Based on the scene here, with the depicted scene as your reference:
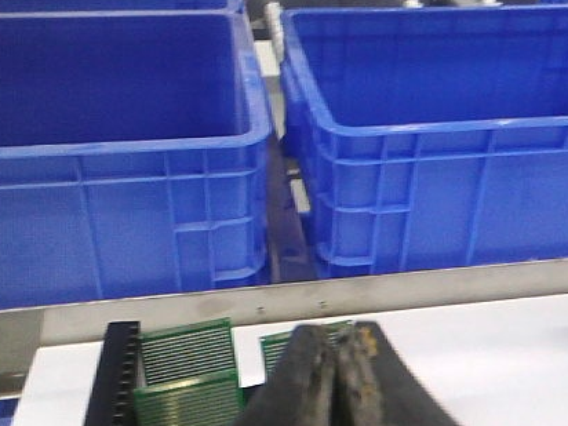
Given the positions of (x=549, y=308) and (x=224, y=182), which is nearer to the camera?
(x=224, y=182)

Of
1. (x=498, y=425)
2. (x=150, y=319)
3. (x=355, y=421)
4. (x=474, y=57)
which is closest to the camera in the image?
(x=355, y=421)

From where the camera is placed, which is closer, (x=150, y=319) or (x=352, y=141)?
(x=352, y=141)

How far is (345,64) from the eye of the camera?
0.819 m

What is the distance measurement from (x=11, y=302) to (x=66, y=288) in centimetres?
4.6

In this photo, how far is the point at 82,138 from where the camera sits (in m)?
0.835

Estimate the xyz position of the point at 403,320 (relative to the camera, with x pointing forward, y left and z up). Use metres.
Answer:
(0.603, -0.107, -0.097)

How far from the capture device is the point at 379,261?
612 mm

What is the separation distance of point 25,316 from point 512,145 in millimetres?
427

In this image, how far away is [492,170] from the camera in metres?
0.570

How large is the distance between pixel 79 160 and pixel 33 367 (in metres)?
0.177

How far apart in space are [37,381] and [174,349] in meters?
0.161

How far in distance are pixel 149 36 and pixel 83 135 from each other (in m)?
0.147

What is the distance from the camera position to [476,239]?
61.2 cm

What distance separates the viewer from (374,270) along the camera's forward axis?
0.617 metres

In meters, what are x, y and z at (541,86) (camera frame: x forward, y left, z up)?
(0.867, -0.337, 0.166)

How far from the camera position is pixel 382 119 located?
0.860m

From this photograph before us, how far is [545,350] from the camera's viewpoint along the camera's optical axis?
55.6cm

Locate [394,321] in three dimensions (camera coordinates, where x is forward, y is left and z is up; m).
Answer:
(0.601, -0.100, -0.098)

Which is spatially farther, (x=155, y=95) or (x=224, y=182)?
(x=155, y=95)

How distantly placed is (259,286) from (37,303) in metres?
0.185

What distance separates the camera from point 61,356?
57.5 centimetres

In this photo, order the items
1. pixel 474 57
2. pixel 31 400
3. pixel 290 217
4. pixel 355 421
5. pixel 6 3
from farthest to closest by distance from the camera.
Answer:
1. pixel 6 3
2. pixel 474 57
3. pixel 290 217
4. pixel 31 400
5. pixel 355 421
